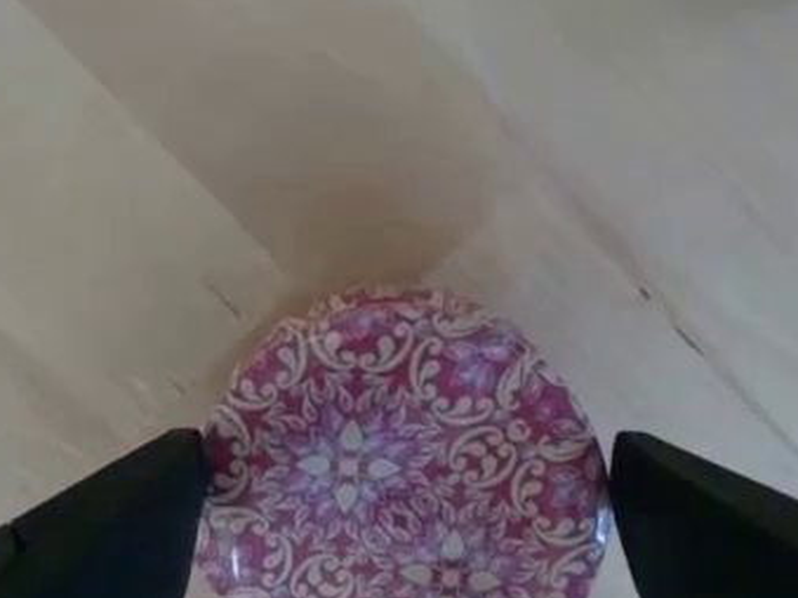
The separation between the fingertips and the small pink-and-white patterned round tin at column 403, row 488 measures 0.6 cm.
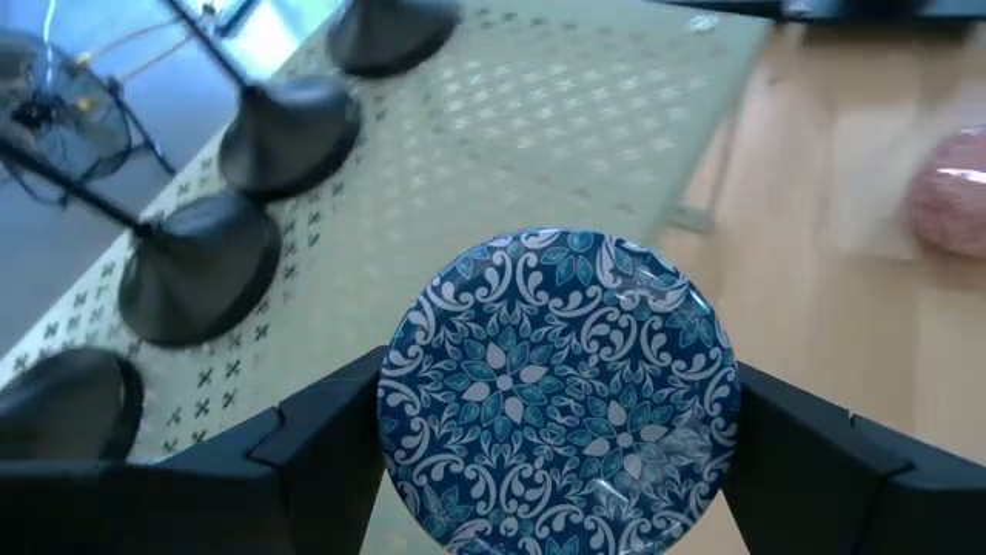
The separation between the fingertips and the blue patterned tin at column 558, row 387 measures 2.7 cm.
